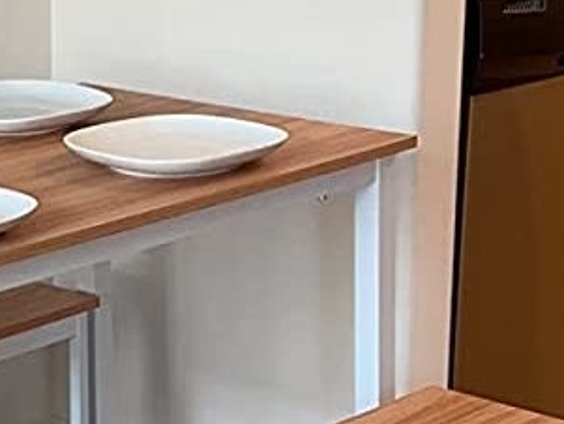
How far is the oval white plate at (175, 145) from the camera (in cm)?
270.7
